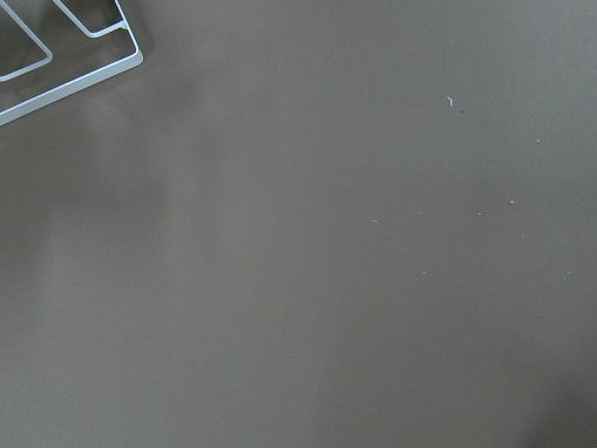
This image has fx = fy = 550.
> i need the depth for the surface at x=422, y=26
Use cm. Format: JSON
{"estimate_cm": 40.7}
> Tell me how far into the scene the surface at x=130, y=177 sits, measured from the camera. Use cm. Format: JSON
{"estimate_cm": 38.3}
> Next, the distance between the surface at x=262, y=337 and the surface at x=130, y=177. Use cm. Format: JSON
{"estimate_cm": 14.5}
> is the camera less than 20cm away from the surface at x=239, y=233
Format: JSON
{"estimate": false}
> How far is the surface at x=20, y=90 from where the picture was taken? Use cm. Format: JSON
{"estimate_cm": 38.6}
